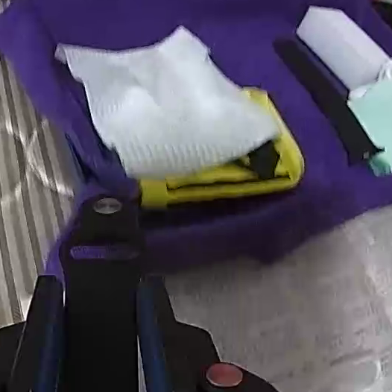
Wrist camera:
[request] For this image, determine the depth of the white tissue located at column 165, row 104.
[reply] 236 millimetres
[request] What is the distance between the camera and pixel column 107, row 54?
[reply] 267 millimetres
[request] Estimate the camera's range to the white block located at column 340, row 44.
[reply] 355 millimetres
[request] Figure out the depth difference between the black strip located at column 325, row 96 and the closer purple towel located at column 210, row 223
[reply] 126 millimetres
[request] Depth to pixel column 165, row 87, please.
[reply] 246 millimetres
[request] Tell me the distance between the white tissue located at column 165, row 104 and the purple towel located at column 210, row 223.
[reply] 69 millimetres
[request] how far away is the yellow pouch located at column 217, row 178 from the camera in this shot
[reply] 247 millimetres
[request] What's the depth of pixel column 126, row 362 in this frame?
[reply] 110 millimetres
